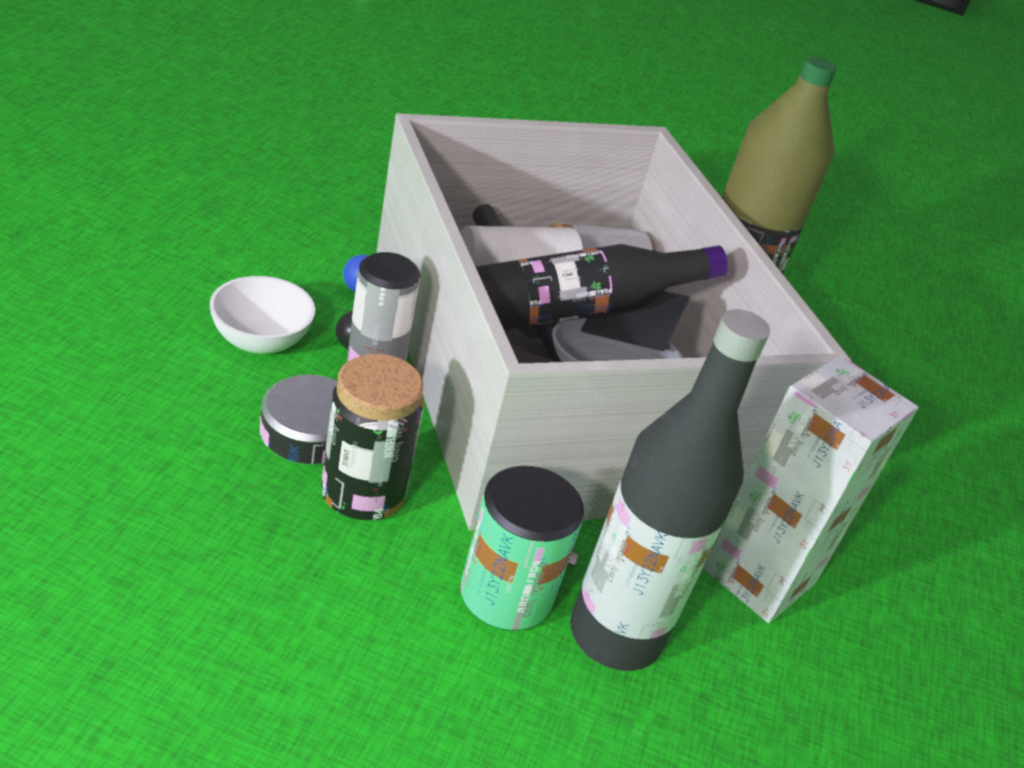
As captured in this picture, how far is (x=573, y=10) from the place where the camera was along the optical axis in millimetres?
1869

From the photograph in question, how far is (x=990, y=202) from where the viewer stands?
159.2cm

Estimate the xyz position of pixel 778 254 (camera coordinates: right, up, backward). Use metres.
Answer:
(0.271, 0.132, -1.074)

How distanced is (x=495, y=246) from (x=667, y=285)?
0.16 m

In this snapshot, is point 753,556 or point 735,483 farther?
point 753,556

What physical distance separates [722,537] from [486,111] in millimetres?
830

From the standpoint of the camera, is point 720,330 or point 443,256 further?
point 443,256

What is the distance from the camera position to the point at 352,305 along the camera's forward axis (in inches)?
42.45

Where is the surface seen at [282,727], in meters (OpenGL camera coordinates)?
(-0.153, -0.229, -0.705)

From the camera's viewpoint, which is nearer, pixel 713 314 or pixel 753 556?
pixel 753 556

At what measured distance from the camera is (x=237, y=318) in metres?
1.01

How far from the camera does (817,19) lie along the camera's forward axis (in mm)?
2107

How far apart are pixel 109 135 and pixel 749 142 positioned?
0.73m

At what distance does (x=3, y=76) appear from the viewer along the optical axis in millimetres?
1293

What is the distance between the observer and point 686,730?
76.7 cm

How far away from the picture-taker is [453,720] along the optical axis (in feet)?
2.41

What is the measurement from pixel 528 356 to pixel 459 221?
8.82 inches
